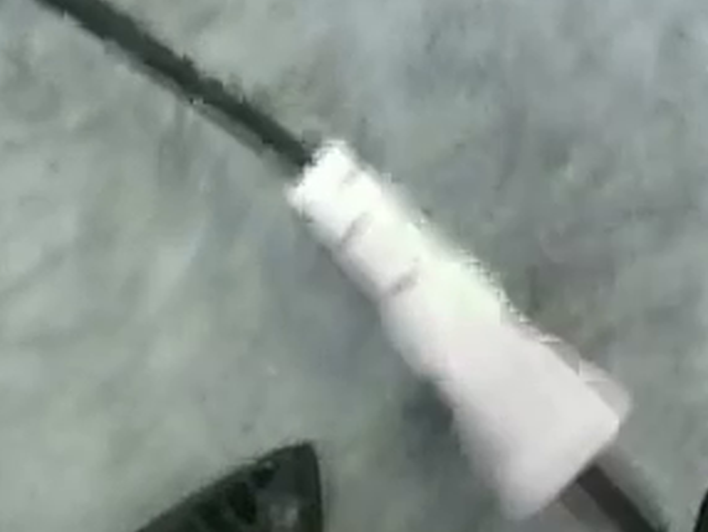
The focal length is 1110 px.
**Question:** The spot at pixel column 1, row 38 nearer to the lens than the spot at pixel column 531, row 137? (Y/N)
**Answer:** Y

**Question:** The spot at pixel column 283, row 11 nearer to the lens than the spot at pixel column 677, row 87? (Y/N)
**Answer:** Y

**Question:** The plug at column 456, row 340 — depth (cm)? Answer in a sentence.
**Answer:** The camera is 11.0 centimetres from the plug at column 456, row 340.

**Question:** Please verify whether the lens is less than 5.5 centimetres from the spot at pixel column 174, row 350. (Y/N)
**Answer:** N

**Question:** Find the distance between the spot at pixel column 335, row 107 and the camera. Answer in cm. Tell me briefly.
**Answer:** Approximately 11.8 centimetres.

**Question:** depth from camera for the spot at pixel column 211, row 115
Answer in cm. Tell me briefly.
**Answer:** 11.2 centimetres or so.

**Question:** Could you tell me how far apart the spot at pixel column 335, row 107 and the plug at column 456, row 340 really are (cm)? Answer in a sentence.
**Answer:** That's roughly 2.8 centimetres.

